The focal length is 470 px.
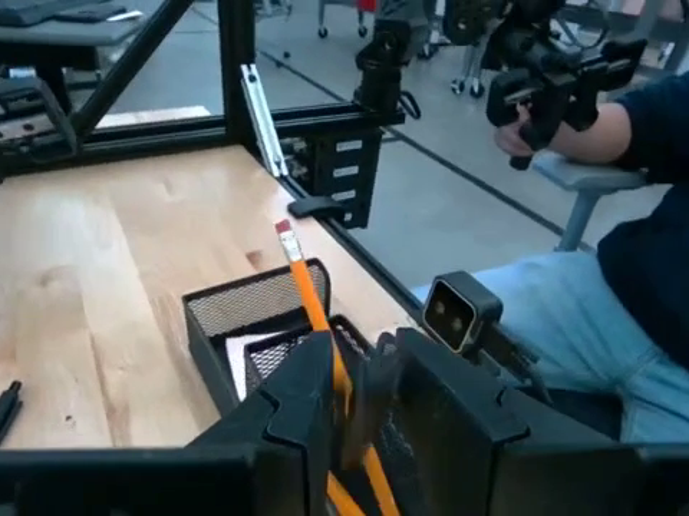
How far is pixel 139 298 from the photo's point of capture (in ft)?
1.192

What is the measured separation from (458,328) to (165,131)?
0.486m

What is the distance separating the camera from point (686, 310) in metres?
0.619

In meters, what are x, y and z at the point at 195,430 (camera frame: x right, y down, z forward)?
(-0.090, 0.104, 0.273)

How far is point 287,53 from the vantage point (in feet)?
14.389

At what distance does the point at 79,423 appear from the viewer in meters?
0.267

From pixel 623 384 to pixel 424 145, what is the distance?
2530mm

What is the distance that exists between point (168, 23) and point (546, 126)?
450mm

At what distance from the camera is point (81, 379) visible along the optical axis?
0.293m

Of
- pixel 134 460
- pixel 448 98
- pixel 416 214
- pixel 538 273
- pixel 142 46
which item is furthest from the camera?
pixel 448 98

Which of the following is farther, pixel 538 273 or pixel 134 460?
pixel 538 273

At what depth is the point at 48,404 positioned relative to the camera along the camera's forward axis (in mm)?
275

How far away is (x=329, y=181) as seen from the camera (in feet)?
2.400

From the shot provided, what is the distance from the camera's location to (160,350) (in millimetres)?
322

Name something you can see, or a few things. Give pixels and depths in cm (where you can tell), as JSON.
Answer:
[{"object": "orange pencil", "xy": [306, 293]}, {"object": "seated person", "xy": [686, 288], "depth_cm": 62.2}]

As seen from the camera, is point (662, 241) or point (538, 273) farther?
point (538, 273)

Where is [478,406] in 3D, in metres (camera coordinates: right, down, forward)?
(0.019, 0.021, 0.068)

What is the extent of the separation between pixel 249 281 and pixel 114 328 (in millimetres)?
114
